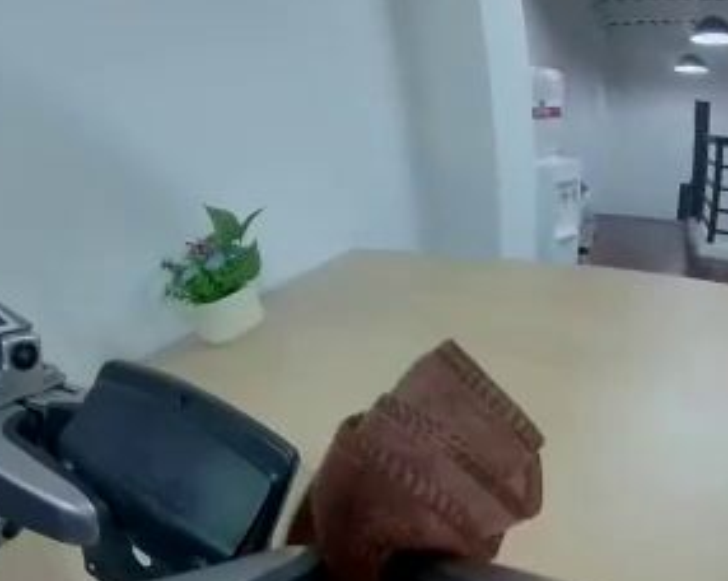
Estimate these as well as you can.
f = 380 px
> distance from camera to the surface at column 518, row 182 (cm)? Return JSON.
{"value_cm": 147.7}
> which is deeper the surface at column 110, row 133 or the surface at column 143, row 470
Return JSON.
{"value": "surface at column 110, row 133"}
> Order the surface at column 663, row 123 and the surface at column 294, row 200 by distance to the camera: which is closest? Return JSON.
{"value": "surface at column 294, row 200"}
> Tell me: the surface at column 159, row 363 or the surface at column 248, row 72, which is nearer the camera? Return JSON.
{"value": "surface at column 159, row 363"}
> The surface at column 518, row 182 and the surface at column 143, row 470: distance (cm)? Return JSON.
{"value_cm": 159.9}
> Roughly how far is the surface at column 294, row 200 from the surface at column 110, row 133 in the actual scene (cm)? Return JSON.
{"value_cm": 44.0}
